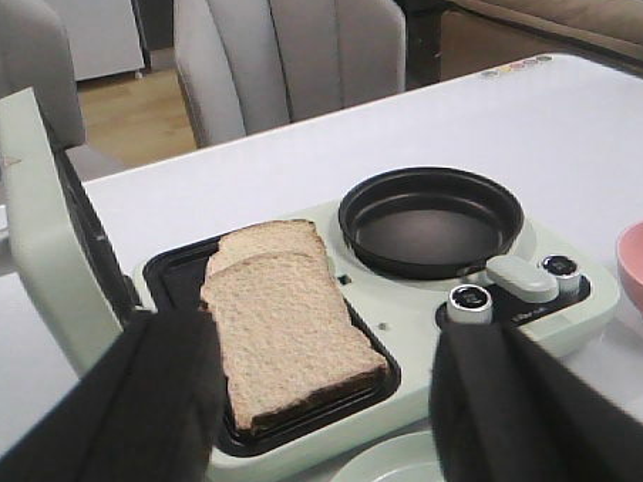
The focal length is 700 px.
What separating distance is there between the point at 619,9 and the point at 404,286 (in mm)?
1242

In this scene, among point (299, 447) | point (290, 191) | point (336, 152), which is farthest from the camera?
point (336, 152)

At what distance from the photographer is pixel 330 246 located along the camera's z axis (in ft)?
2.059

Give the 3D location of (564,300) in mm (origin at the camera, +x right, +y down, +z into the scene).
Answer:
(187, 46, 542)

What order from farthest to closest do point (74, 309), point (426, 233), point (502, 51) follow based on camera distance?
point (502, 51), point (426, 233), point (74, 309)

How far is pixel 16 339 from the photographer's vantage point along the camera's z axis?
2.114 feet

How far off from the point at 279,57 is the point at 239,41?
0.099 metres

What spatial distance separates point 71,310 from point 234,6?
1.148 metres

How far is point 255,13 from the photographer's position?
4.564 ft

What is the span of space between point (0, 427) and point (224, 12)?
39.04 inches

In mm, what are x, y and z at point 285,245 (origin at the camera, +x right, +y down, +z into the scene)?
(-32, 4, 611)

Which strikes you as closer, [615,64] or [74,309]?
[74,309]

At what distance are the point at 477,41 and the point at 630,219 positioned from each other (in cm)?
123.5

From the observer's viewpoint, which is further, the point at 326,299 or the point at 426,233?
the point at 426,233

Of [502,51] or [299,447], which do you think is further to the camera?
[502,51]

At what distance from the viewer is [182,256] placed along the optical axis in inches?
24.99

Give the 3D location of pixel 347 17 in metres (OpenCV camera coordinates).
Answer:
(0.054, -0.457, 1.406)

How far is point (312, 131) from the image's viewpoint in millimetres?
967

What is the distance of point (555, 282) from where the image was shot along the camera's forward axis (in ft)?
1.645

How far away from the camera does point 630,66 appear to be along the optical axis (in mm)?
1483

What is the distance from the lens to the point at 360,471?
0.480m

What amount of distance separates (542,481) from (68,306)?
0.936 feet

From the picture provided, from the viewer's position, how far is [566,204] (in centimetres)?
76.8
